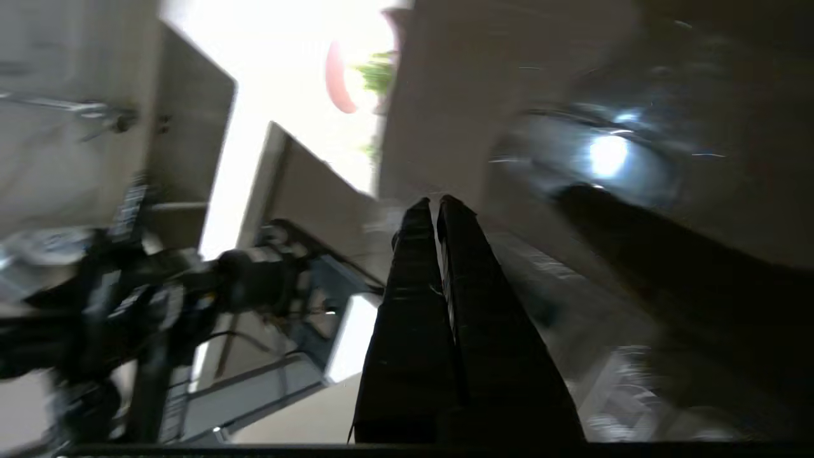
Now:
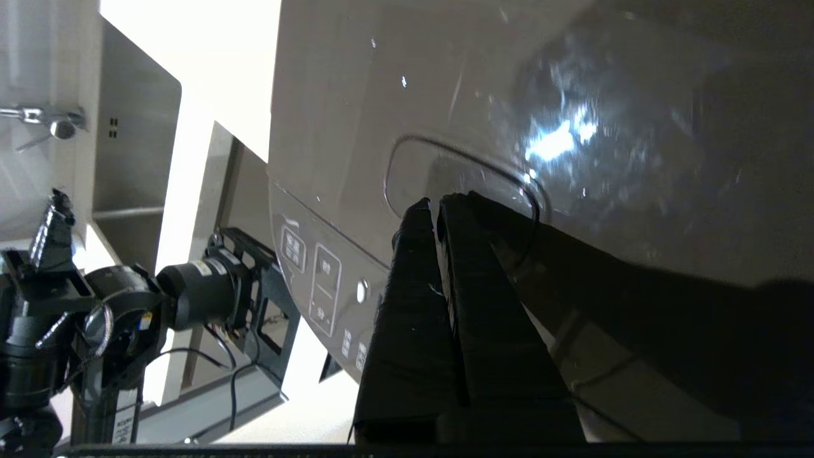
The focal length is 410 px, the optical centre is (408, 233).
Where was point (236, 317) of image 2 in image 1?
[283, 304]
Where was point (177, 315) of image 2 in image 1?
[232, 298]
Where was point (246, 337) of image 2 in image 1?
[293, 324]
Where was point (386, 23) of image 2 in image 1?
[517, 20]
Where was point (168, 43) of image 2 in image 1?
[229, 46]
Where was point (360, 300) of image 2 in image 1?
hidden
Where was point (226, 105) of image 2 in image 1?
[284, 104]
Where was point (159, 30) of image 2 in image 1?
[222, 34]
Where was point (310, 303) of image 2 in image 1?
hidden
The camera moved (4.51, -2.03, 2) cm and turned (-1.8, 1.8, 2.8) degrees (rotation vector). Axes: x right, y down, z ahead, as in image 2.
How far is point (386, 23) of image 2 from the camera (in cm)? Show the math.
Same point in image 1: (517, 20)
Lens distortion: small
With the camera's turn undone = (517, 20) rotated by (1.8, -1.8, -2.8) degrees = (494, 0)
Parallax in x = 494 - 386 = 108 px
Pixels from centre = 494 - 408 = 86 px
Depth = (focal length * move right - pixels from centre * move ahead) / parallax = (410 * 4.51 - 86 * 2) / 108 = (1849.1 - 172) / 108 = 1677.1 / 108 = 15.5 cm
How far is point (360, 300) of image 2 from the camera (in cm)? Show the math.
Same point in image 1: hidden, so can't triangulate
Depth by eye ~ 18.7 cm
